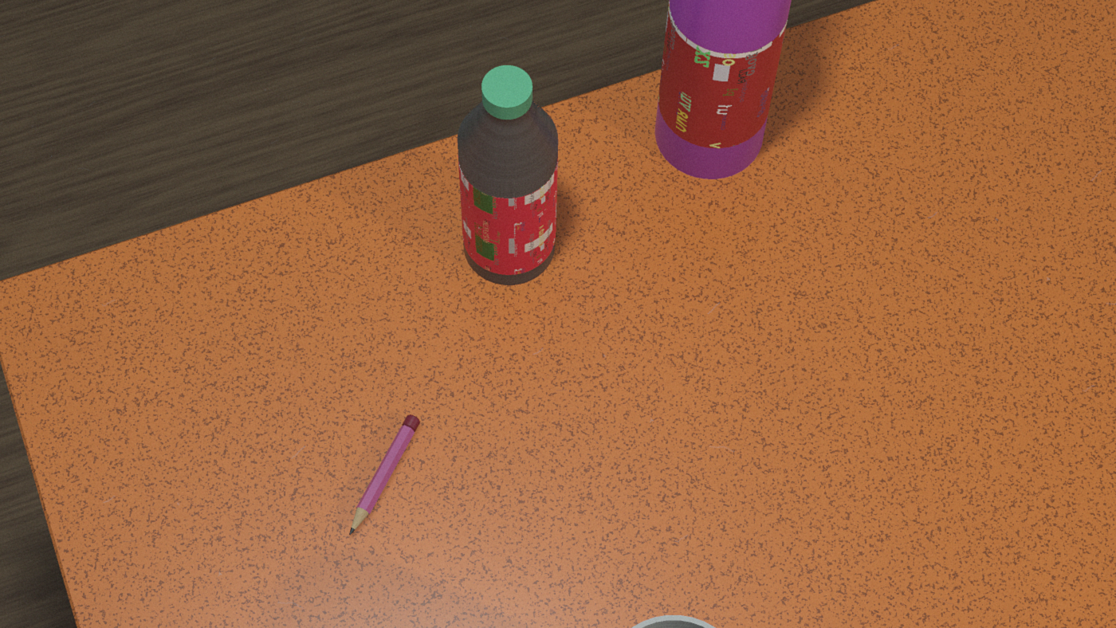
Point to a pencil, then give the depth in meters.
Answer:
[385, 470], 1.213 meters

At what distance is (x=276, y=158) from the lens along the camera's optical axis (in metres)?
2.185

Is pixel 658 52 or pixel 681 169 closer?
pixel 681 169

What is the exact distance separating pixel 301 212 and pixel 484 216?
6.38 inches

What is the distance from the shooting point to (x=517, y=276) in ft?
4.184

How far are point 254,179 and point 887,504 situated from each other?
1.138 m

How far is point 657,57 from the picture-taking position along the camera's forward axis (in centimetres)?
225.8

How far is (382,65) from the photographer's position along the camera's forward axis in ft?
7.371

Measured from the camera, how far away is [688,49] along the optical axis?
120.6cm

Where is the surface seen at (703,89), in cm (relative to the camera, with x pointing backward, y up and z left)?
(-123.3, 14.5, -9.4)

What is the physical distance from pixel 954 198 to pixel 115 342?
578 millimetres

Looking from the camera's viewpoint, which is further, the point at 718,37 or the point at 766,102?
the point at 766,102

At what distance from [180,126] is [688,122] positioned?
42.16 inches

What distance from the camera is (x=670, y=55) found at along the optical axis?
1.234 metres

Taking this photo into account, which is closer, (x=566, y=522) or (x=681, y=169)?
(x=566, y=522)

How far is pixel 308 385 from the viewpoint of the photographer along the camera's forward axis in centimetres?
124.9

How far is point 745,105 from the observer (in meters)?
1.250

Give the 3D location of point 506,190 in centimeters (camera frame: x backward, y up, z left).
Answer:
(-117.5, 7.6, 3.2)
